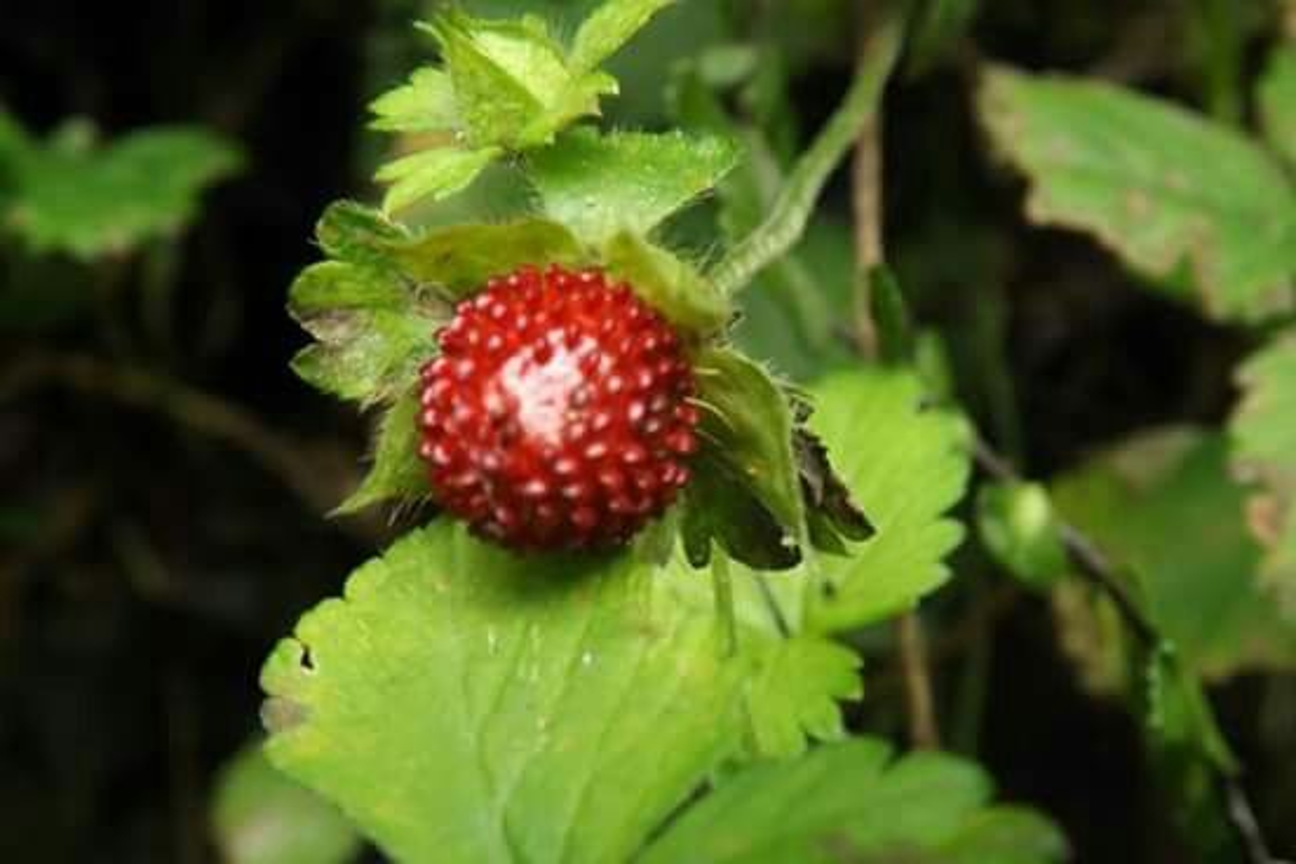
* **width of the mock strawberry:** 1 cm.
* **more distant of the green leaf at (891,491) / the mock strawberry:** The green leaf.
